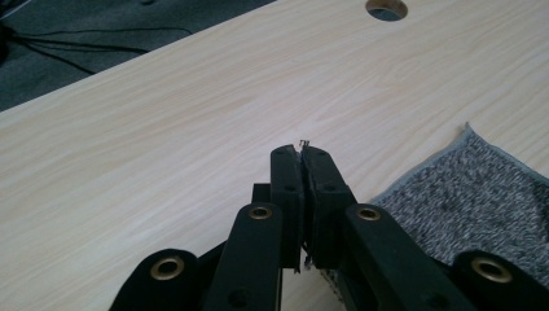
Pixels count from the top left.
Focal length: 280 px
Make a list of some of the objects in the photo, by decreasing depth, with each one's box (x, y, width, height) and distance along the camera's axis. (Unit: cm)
1. gray cloth: [0, 0, 273, 111]; 116.3 cm
2. gray cloth: [372, 126, 177, 162]; 22.0 cm

